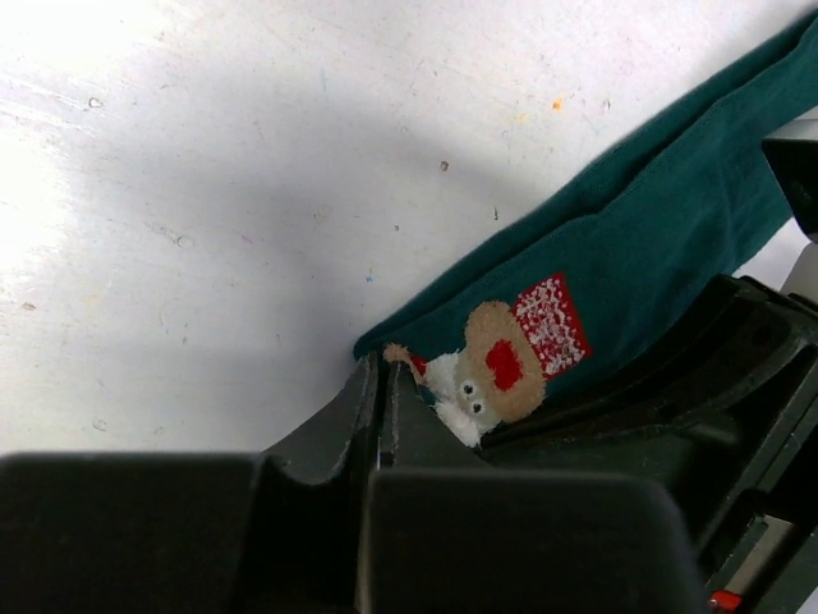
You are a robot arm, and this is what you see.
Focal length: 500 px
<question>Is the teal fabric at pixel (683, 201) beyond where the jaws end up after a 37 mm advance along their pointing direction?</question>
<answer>Yes.</answer>
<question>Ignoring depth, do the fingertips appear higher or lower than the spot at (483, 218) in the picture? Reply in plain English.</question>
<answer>In the picture, the fingertips appear lower than the spot at (483, 218).</answer>
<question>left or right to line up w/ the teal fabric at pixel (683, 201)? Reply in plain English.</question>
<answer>Relative to the end effector, the teal fabric at pixel (683, 201) falls on the right.</answer>
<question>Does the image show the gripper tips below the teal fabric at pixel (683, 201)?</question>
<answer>Yes.</answer>
